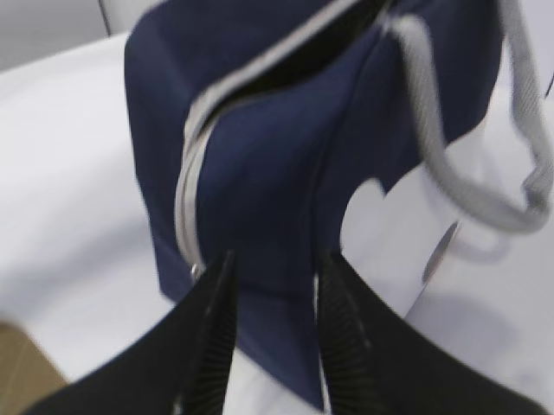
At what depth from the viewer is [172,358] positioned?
70 millimetres

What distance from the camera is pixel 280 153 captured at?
14.8 centimetres

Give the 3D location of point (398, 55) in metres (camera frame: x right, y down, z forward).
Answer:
(0.043, -0.049, 0.153)

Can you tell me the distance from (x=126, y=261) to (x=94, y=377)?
0.963ft

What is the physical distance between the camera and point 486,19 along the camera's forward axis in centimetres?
21.4

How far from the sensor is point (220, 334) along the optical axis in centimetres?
9.2

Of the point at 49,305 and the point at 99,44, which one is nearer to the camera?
the point at 49,305

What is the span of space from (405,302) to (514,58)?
161mm

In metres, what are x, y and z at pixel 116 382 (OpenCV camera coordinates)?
(-0.024, 0.028, 0.063)

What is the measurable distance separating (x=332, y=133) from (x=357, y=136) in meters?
0.01

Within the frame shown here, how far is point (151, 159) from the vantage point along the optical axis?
0.19 metres

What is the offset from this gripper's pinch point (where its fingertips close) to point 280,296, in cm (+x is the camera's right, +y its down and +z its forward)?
(0.2, 1.9, 6.0)

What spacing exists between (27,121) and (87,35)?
81.9 cm

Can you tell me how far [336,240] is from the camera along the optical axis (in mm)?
176

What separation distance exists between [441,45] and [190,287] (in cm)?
17.8

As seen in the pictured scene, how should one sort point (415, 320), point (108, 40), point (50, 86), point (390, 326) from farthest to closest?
1. point (108, 40)
2. point (50, 86)
3. point (415, 320)
4. point (390, 326)

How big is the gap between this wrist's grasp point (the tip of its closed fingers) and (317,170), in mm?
45

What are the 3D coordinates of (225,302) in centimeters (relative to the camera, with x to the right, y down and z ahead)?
(-1.2, 2.5, 9.7)

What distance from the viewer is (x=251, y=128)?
0.502 ft

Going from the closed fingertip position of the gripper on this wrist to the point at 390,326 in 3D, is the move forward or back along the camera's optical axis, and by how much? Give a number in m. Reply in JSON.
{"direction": "back", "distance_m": 0.040}

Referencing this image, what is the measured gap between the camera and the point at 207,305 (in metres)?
0.09

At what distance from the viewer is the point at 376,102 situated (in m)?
0.16

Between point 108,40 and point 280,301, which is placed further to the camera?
point 108,40

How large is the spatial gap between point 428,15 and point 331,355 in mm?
146

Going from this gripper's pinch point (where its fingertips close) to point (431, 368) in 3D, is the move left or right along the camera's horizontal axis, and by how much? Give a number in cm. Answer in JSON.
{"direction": "right", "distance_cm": 2.5}

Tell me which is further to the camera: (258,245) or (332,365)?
(258,245)

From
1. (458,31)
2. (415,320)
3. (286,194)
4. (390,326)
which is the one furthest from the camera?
(415,320)
